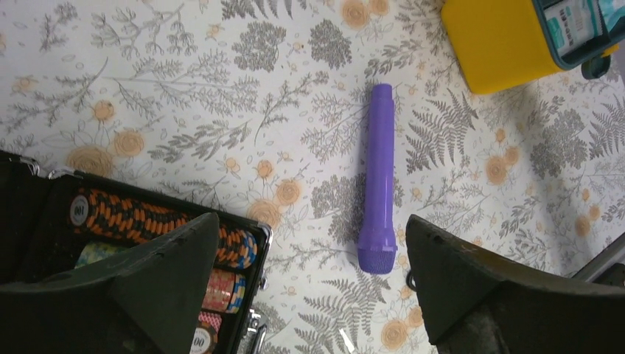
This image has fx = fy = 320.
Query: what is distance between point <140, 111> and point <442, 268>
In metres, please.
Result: 0.331 metres
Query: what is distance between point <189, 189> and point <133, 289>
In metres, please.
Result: 0.277 metres
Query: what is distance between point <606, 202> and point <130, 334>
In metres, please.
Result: 0.763 metres
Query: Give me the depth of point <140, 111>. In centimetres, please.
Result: 32.7 centimetres
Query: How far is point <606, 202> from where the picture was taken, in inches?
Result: 22.6 inches
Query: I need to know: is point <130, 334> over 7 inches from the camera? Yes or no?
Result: no
